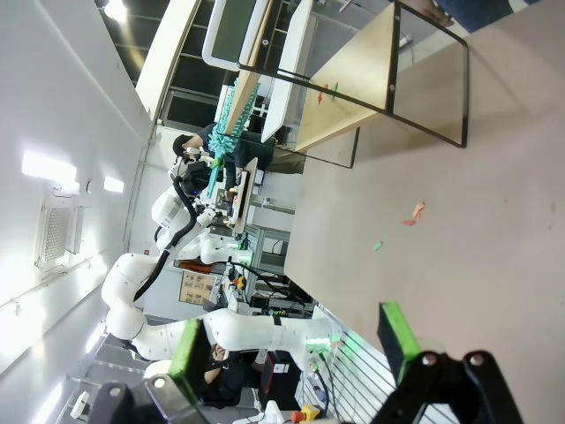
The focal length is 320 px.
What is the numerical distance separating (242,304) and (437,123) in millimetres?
2154

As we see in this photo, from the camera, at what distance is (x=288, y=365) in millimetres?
1907

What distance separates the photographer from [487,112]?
392mm

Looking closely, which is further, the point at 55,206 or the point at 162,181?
the point at 162,181

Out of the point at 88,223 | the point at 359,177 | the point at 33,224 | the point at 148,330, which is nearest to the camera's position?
the point at 359,177

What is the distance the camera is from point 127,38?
4.039m

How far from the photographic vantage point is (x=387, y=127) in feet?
2.229

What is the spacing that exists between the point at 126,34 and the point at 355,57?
5087 millimetres

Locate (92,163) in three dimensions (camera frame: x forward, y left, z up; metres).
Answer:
(3.114, 2.152, 0.617)

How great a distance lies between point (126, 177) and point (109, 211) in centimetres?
70.9

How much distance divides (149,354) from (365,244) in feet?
2.456

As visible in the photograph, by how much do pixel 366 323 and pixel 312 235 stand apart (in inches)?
16.43

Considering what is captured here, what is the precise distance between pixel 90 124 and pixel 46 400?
9.675ft

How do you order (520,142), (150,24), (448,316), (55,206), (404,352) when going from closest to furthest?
(404,352) < (520,142) < (448,316) < (55,206) < (150,24)

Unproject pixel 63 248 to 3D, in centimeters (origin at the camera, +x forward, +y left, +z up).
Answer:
(269.1, 223.5, -30.5)

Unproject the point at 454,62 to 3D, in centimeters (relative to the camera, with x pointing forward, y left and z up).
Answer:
(47.2, -31.0, 28.4)

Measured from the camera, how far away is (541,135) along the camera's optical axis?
0.295 metres

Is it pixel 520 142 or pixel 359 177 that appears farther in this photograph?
pixel 359 177

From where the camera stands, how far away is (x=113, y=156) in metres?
3.763

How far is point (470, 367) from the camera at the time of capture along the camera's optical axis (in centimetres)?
8.2

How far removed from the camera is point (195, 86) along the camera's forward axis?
4.812 meters

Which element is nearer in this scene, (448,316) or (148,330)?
(448,316)

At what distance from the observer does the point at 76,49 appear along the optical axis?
1981 millimetres
